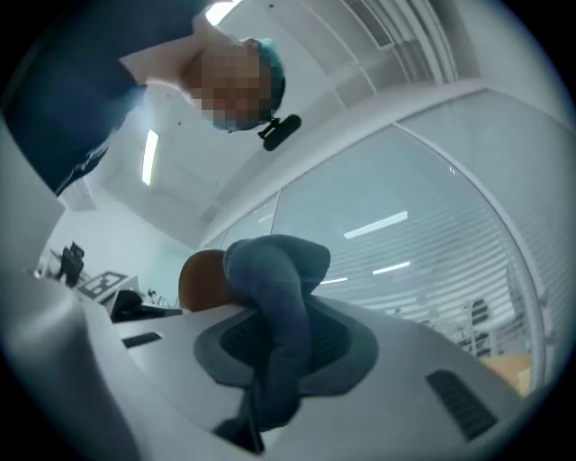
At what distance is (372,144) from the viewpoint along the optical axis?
678 mm

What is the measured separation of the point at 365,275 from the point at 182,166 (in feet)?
9.923

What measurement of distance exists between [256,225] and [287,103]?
1541 mm

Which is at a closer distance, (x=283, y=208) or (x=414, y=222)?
(x=414, y=222)

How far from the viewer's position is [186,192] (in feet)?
8.067

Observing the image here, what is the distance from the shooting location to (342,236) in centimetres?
54.0

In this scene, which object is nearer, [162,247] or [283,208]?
[283,208]

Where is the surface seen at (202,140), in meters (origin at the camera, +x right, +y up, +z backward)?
(-1.338, 1.371, -1.692)

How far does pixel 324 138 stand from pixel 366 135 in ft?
1.650

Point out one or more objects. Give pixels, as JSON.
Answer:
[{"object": "cloth", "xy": [278, 305]}, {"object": "bowl", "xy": [201, 280]}]

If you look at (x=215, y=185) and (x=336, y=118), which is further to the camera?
(x=215, y=185)

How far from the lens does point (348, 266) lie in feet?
1.506

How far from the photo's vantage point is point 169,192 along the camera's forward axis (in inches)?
96.53

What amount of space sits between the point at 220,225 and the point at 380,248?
221.4 cm

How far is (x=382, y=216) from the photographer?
45.7 cm

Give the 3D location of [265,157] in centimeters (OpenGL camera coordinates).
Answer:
(-34.4, 107.8, -188.7)

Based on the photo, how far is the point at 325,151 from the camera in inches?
38.95

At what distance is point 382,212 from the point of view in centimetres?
46.0
